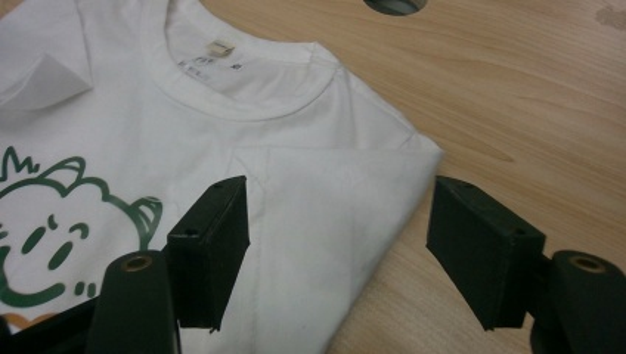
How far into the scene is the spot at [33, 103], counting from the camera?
19 cm
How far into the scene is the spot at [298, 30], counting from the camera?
22 cm
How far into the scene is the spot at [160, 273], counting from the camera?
6 cm
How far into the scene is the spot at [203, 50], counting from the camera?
21 cm
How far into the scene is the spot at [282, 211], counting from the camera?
16 cm
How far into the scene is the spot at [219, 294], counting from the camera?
7 cm
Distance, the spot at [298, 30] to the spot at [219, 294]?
19 cm
